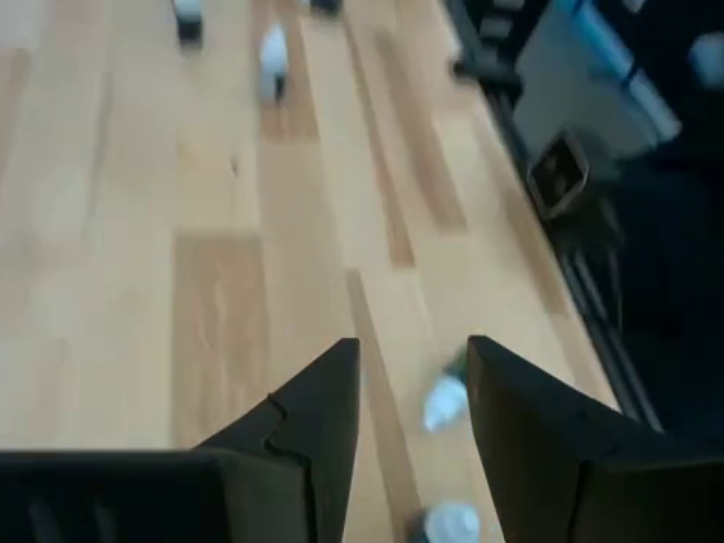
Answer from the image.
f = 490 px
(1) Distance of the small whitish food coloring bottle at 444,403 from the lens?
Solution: Depth: 22.9 centimetres.
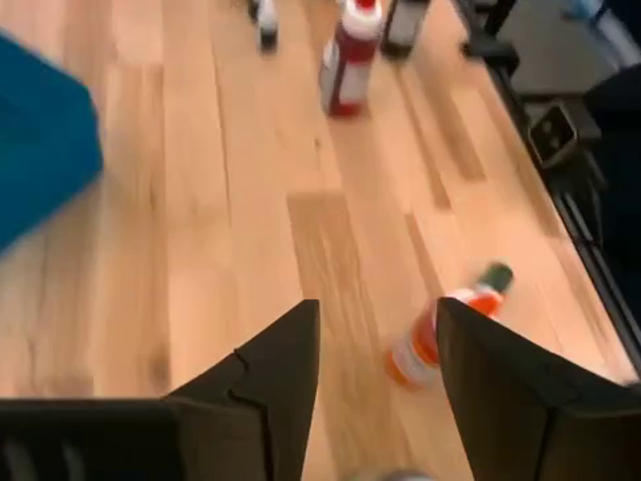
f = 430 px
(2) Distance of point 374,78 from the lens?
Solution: Depth: 41.4 centimetres.
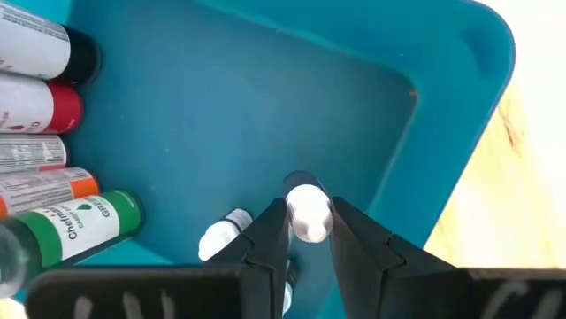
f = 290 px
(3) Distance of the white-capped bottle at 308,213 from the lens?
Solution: Depth: 9.4 centimetres.
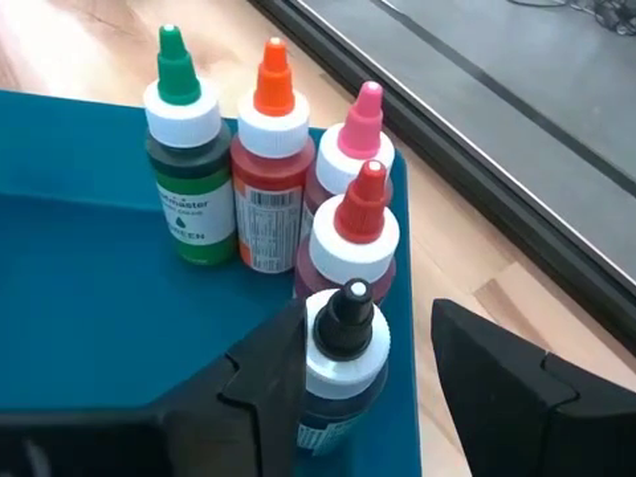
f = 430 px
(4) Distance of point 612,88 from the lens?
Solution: Depth: 185.5 centimetres.
